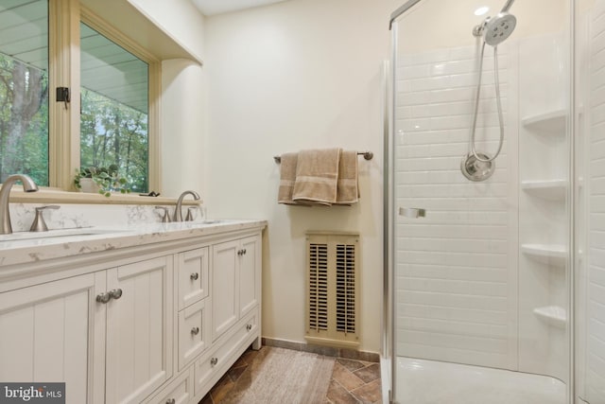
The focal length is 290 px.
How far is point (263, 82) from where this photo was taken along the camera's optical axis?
203 cm

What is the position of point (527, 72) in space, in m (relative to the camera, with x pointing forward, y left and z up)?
(1.31, -1.03, 0.59)

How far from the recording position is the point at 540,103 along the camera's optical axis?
4.18 feet

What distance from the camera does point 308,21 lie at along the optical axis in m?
1.95

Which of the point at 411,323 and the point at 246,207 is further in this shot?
the point at 246,207

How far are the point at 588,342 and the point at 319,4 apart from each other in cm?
235

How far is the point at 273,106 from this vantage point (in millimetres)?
2002

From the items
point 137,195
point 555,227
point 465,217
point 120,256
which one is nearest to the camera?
point 120,256

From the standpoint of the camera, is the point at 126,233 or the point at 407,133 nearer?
the point at 126,233

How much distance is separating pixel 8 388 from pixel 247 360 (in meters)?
1.31

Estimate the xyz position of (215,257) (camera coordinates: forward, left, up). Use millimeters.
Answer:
(1410, 431, -275)

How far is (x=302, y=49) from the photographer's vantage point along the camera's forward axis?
77.2 inches

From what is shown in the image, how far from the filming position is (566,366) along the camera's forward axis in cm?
117

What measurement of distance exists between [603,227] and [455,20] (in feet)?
3.75

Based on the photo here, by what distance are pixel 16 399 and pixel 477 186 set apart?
1.82m

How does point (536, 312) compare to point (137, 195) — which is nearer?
point (536, 312)

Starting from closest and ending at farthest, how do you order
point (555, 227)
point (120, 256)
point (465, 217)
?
point (120, 256) → point (555, 227) → point (465, 217)

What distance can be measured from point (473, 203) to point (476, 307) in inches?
21.2

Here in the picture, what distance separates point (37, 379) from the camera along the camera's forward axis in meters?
0.69

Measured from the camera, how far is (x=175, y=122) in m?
2.04

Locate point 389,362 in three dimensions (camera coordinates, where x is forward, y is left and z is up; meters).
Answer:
(1.59, -0.49, -0.89)

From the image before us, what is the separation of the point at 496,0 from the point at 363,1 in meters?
0.83

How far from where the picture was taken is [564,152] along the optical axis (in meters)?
1.16
